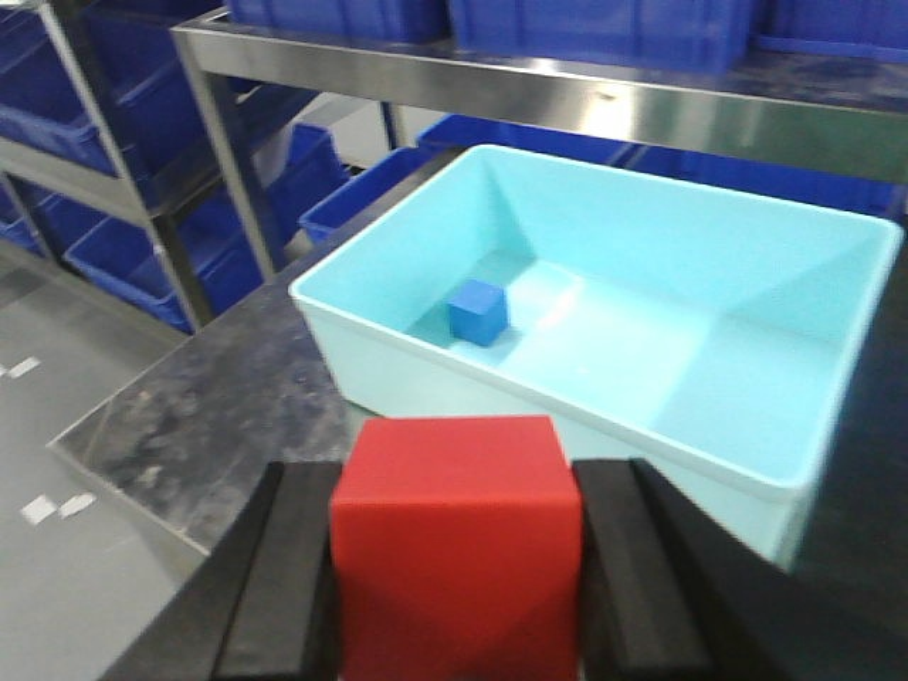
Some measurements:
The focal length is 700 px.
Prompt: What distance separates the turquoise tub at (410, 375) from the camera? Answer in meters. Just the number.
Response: 0.436

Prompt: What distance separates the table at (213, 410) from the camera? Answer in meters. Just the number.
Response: 0.529

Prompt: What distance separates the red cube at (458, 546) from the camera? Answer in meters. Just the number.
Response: 0.094

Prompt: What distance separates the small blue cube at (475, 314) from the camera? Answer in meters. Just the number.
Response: 0.523

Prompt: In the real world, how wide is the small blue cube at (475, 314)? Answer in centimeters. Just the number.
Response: 4.5

